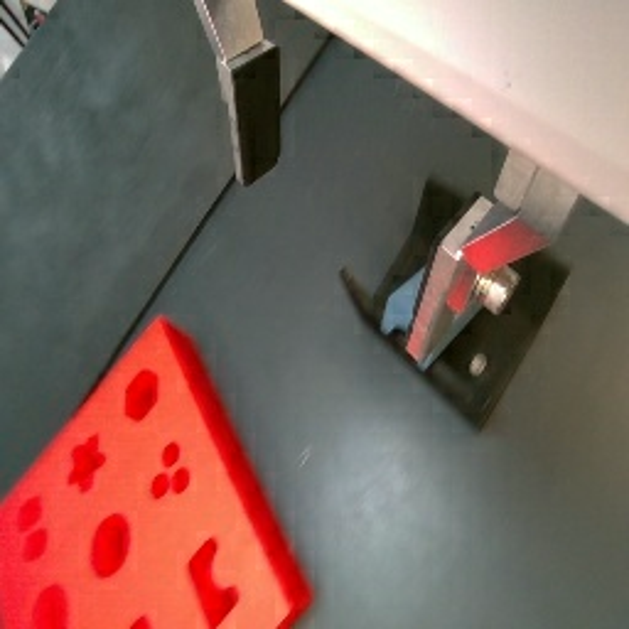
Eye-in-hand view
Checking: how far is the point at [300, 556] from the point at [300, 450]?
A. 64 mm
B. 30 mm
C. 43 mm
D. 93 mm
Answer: A. 64 mm
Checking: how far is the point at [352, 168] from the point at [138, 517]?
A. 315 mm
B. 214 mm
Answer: A. 315 mm
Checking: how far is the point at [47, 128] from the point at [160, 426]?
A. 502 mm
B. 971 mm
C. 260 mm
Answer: C. 260 mm
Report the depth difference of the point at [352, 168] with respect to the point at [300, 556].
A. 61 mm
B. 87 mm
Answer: B. 87 mm
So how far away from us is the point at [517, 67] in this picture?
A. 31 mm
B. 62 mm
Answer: B. 62 mm
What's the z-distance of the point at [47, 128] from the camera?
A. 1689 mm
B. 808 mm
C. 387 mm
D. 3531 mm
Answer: C. 387 mm
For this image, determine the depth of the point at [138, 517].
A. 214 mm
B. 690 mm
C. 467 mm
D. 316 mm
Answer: D. 316 mm
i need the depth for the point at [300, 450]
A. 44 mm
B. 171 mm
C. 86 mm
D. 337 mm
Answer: D. 337 mm
